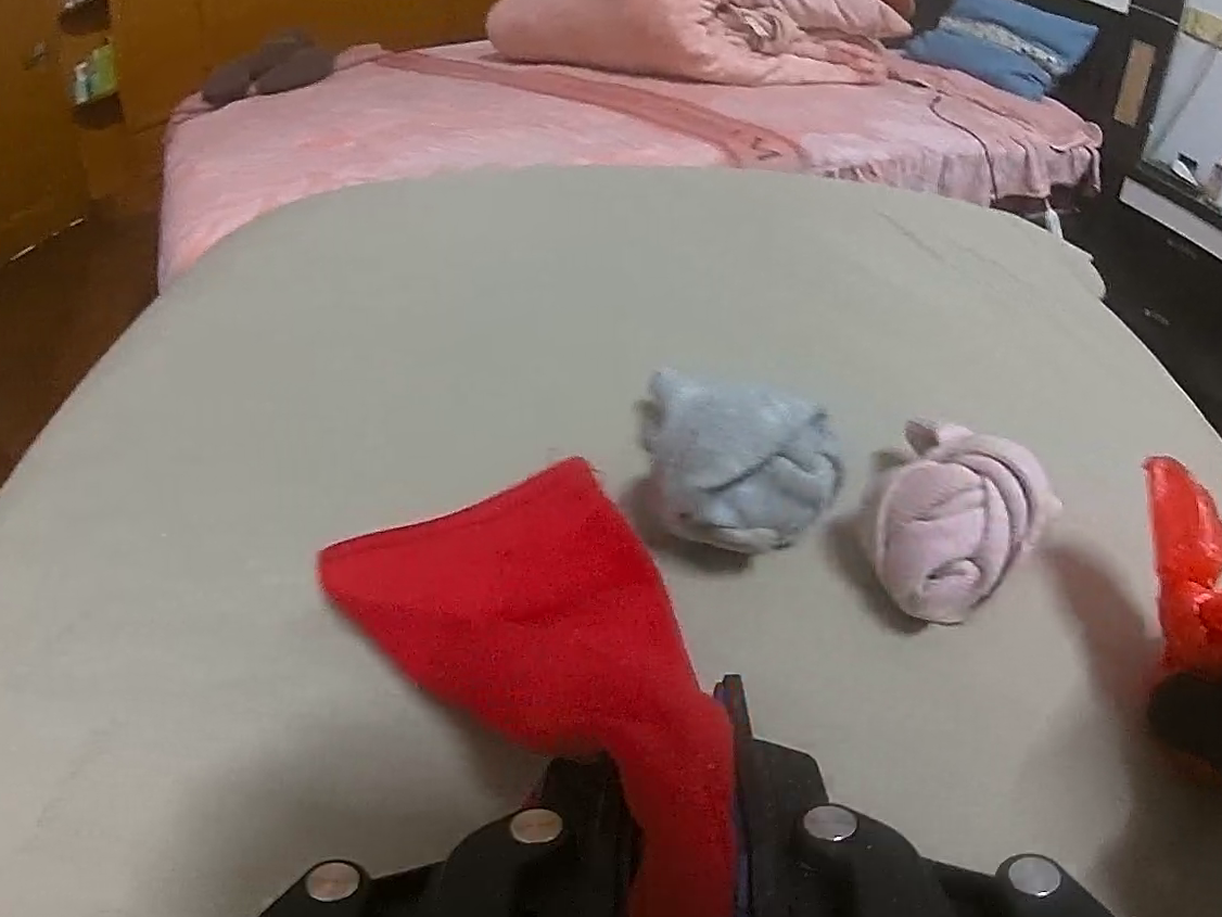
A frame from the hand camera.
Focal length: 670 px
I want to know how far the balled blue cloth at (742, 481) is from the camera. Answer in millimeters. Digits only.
147
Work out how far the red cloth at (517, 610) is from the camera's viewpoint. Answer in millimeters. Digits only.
146
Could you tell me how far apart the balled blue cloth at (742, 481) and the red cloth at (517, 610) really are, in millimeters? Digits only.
58
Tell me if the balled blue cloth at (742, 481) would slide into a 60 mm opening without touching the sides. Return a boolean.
True
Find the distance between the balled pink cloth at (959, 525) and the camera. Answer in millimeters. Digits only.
147
